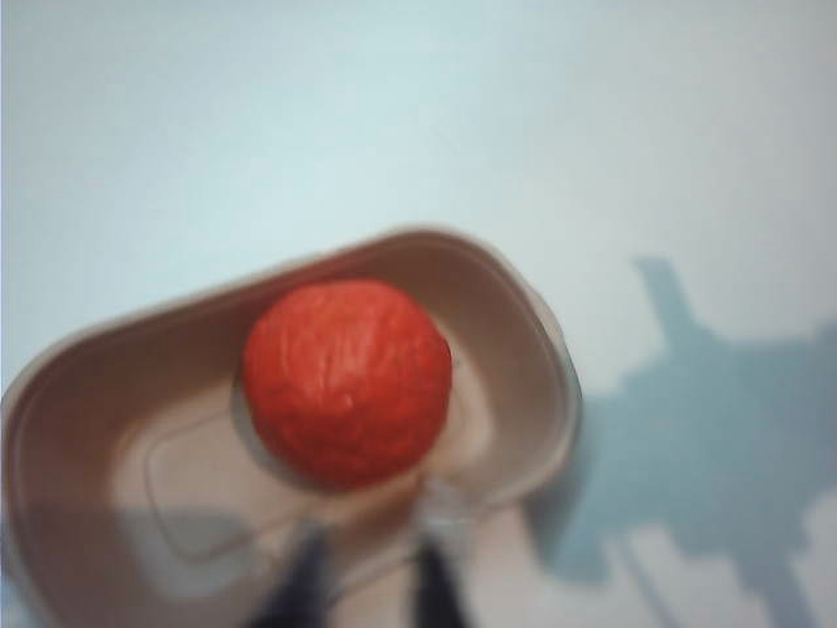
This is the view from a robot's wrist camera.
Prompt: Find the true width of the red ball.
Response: 6.2 centimeters

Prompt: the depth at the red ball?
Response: 16.7 centimeters

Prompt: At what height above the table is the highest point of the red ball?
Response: 7.4 centimeters

